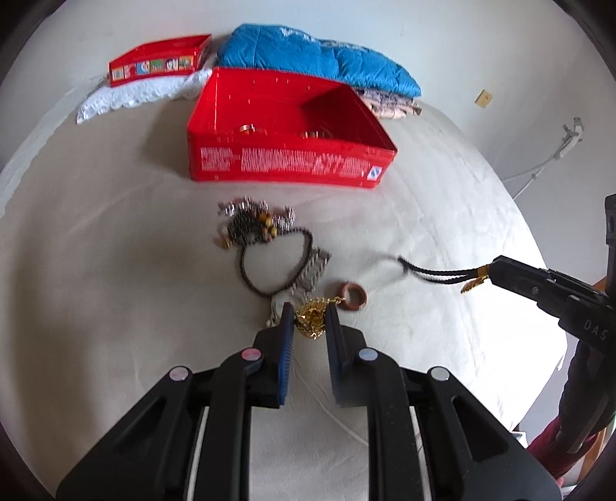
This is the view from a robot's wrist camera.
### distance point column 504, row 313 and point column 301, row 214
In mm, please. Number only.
349

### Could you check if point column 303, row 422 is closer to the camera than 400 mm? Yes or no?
Yes.

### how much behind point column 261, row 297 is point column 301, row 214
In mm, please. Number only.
56

